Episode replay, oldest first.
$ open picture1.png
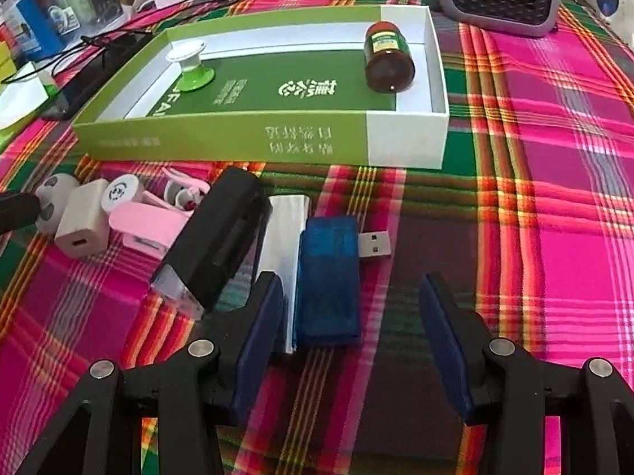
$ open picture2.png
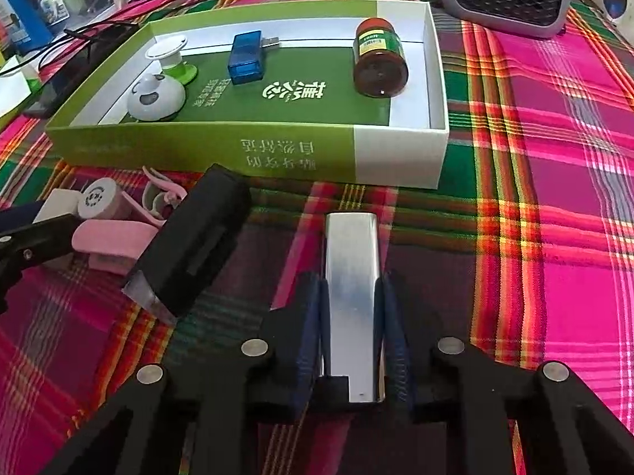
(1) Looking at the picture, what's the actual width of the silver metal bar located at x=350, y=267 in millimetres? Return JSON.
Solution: {"value_mm": 16}
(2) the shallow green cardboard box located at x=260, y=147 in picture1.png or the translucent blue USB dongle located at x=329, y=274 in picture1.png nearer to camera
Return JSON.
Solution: {"value": "translucent blue USB dongle"}
